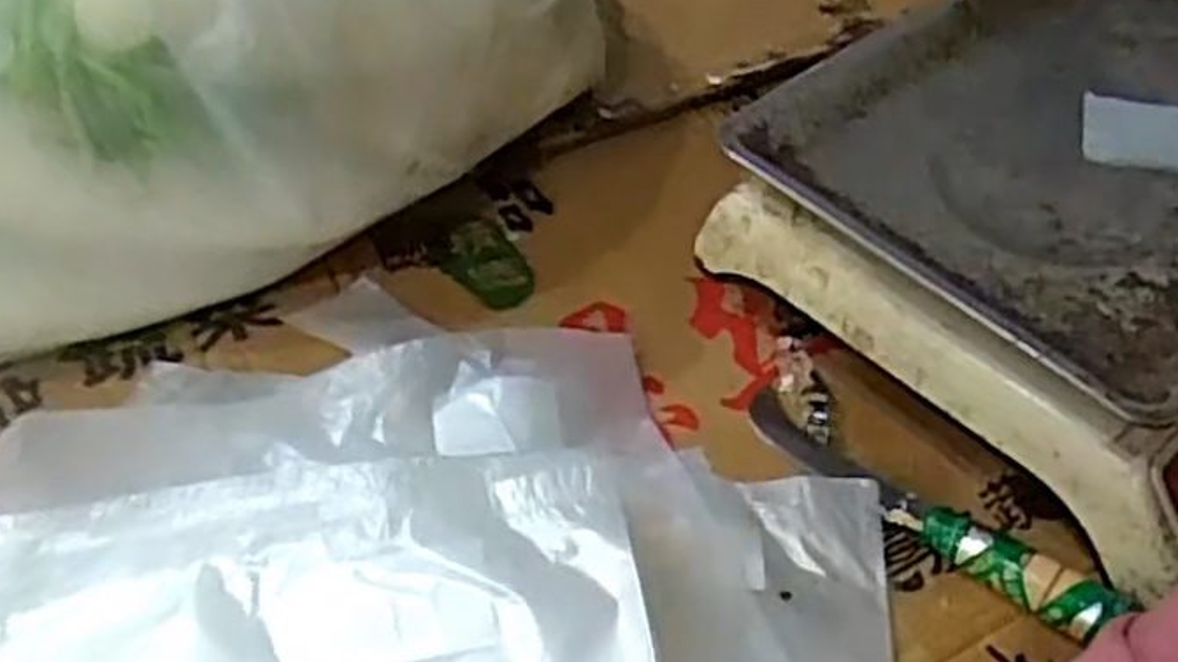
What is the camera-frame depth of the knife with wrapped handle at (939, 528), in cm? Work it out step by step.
Opposite edges: (751, 412), (1110, 623)
Physical size across the view: about 19.3 cm
Size in pixels = sqrt((1110 - 751)^2 + (623 - 412)^2) = 416 px
Focal length: about 1140 px
Distance from the camera = focal length * physical size / size in pixels = 1140 * 19.3 / 416 = 52.9 cm
